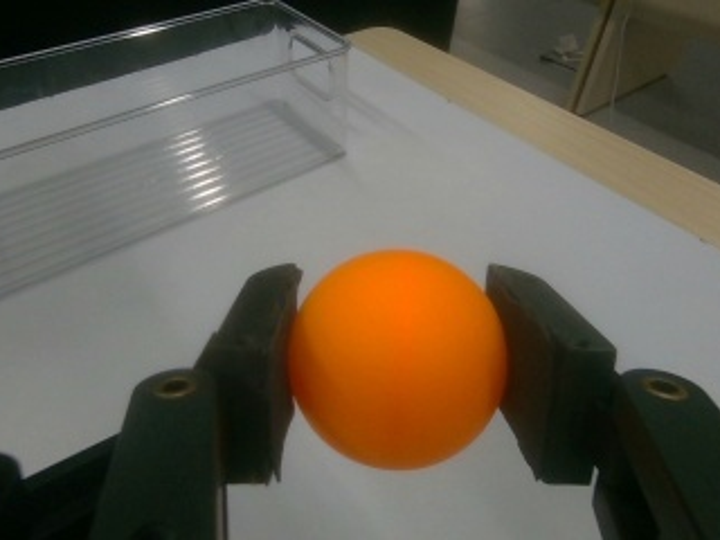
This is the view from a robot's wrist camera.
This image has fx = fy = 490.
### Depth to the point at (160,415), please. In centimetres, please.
6.0 cm

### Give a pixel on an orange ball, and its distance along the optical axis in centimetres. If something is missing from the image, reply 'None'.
(397,358), 7.5 cm

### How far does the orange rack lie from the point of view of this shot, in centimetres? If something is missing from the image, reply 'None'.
None

